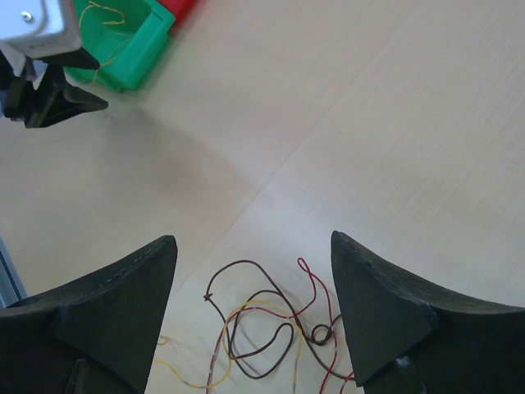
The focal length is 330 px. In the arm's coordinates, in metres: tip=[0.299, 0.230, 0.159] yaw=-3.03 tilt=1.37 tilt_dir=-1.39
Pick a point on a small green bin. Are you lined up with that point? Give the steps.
Small green bin: pixel (132, 44)
Going straight down, the gripper lands at: (314, 296)
Gap right in the picture ~ -0.198 m
Gap up in the picture ~ 0.319 m
Picture right, in the arm's axes = (cos(yaw), sin(yaw)) = (cos(-3.03), sin(-3.03)) = (-0.994, -0.111)
Picture up, in the arm's axes = (-sin(yaw), cos(yaw)) = (0.111, -0.994)
Move = gap right * picture right + gap up * picture up = -0.198 * (-0.994, -0.111) + 0.319 * (0.111, -0.994) = (0.232, -0.295) m
New position = tip + move = (0.299, 0.230) + (0.232, -0.295) = (0.531, -0.065) m
Length of the move = sqrt(0.232**2 + (-0.295)**2) = 0.375 m
Lined up (within 0.02 m)? 0.375 >= 0.02, so no
